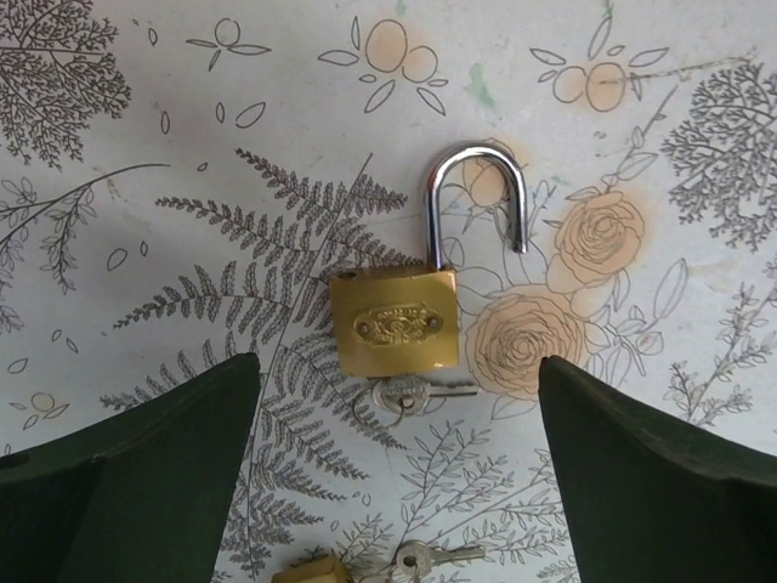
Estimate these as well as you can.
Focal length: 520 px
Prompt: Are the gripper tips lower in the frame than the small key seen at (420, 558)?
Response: no

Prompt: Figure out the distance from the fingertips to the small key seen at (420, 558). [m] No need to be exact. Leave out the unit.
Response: 0.09

